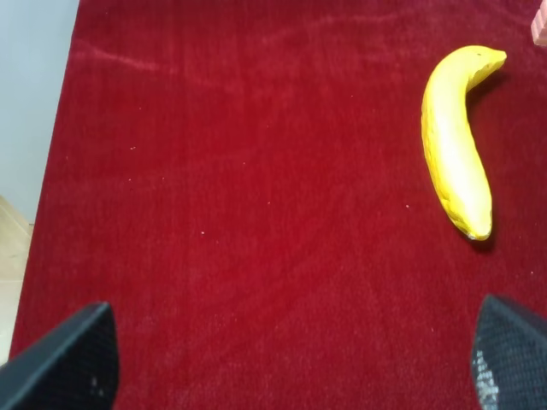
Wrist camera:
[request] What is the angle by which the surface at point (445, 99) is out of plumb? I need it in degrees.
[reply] 83
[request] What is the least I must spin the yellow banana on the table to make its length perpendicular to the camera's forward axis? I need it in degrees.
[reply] 75
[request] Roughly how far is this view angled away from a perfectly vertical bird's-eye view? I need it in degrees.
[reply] 28
